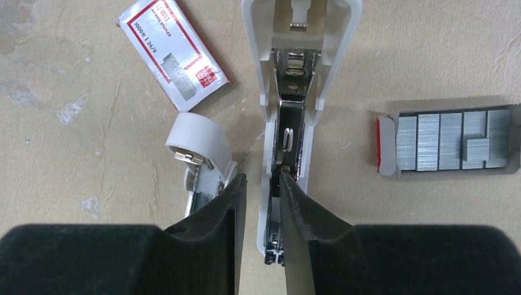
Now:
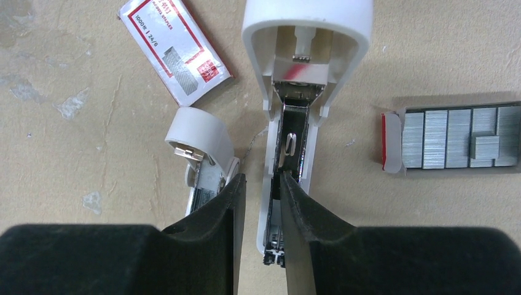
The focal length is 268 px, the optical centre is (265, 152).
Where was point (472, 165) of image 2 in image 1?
[464, 166]
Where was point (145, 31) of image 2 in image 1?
[144, 38]
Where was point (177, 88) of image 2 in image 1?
[175, 94]
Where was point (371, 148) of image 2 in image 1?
[366, 151]
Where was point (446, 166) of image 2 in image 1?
[439, 168]
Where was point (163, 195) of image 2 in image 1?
[161, 199]
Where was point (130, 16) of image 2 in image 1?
[129, 24]
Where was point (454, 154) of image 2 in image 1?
[447, 156]
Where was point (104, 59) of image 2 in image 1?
[103, 65]
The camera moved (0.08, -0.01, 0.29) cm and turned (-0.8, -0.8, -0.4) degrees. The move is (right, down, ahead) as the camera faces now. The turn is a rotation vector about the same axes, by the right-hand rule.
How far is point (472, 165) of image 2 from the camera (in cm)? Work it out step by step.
In image 1: (464, 166)
Lens distortion: small
With the camera's turn undone = (464, 166) rotated by (0.8, 0.8, 0.4) degrees = (470, 164)
Shift in x = 470 − 472 = -2 px, too small to triangulate
Estimated depth ≈ 15.6 cm
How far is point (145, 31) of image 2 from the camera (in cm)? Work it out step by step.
In image 1: (144, 38)
Lens distortion: small
With the camera's turn undone = (144, 38) rotated by (0.8, 0.8, 0.4) degrees = (149, 33)
Shift in x = 149 − 145 = 4 px, too small to triangulate
Estimated depth ≈ 15.4 cm
